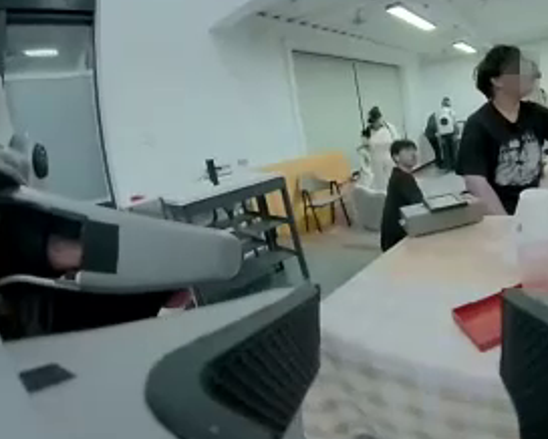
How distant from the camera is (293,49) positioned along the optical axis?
145.06 inches

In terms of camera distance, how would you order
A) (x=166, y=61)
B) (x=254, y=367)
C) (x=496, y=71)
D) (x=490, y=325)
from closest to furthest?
(x=254, y=367) < (x=490, y=325) < (x=496, y=71) < (x=166, y=61)

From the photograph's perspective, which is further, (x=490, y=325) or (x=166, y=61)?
(x=166, y=61)

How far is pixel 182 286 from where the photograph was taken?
14.1 centimetres

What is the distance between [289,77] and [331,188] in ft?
5.01

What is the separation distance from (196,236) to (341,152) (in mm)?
4467

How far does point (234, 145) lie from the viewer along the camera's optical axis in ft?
11.29

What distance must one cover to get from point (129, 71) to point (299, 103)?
2051mm

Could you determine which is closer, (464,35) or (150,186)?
(150,186)

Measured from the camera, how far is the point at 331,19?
347.6 centimetres

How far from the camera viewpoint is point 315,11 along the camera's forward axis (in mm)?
3212

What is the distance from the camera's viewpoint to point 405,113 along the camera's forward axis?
4440 millimetres

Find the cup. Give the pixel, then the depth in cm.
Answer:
(538, 262), 34.8 cm

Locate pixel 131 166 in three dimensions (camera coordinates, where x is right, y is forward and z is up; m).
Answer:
(-1.299, 2.893, 0.422)

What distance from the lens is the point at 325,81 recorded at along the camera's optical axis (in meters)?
4.10

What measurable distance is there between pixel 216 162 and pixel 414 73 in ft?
11.56

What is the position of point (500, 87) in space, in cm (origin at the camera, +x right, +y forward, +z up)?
(86.6, 88.2, 50.0)

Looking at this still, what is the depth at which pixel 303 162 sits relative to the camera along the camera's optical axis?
3.83 m
